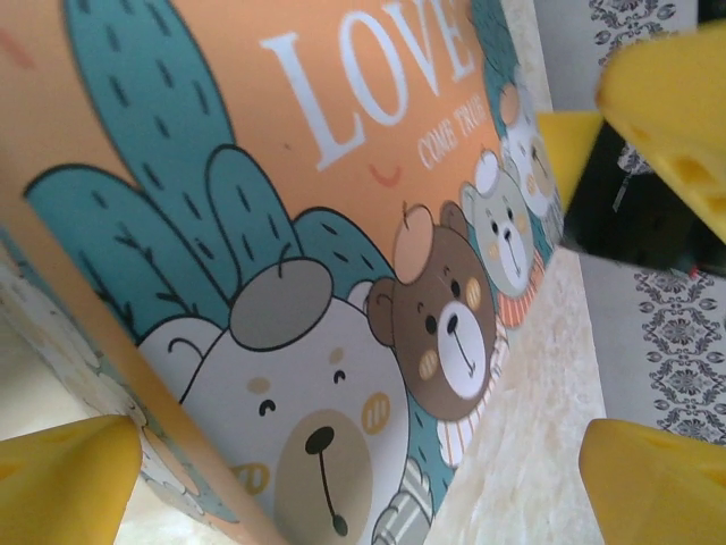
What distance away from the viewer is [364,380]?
89 millimetres

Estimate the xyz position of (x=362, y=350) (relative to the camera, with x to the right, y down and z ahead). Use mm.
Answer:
(1, 15, 90)

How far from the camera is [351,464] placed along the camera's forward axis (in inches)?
3.31

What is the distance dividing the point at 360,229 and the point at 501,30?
0.118 m

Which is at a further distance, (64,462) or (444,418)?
(444,418)

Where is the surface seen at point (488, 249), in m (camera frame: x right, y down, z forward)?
(0.040, -0.008, 0.134)

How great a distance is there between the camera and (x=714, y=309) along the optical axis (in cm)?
46.3

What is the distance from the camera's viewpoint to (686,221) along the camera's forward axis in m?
0.166

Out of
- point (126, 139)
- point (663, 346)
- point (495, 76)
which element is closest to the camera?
point (126, 139)

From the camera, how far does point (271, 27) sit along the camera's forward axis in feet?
0.264

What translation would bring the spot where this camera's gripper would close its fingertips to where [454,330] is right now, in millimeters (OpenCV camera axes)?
(25, -20, 21)

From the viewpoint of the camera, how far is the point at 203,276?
67 mm

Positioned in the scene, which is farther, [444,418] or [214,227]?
[444,418]

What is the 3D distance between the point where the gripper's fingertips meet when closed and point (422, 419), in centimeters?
1.7

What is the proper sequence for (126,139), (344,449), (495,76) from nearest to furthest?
(126,139) < (344,449) < (495,76)

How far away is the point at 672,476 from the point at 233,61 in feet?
0.317

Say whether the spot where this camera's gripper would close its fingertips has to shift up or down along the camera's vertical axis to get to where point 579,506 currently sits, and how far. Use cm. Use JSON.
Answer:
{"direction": "down", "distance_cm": 17.3}

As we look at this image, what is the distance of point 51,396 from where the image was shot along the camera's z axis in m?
0.111

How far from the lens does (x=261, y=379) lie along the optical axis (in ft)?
0.238

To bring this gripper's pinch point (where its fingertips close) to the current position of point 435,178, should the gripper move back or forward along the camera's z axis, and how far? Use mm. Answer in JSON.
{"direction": "forward", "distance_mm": 22}

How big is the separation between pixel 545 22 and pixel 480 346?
0.509 metres

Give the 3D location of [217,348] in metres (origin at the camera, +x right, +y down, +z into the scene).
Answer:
(-0.021, 0.011, 0.068)

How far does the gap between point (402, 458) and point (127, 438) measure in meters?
0.057

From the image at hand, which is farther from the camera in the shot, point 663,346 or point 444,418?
point 663,346

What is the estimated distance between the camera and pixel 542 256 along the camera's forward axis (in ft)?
0.548

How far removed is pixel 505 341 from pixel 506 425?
0.193 m

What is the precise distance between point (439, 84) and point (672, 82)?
5.4 cm
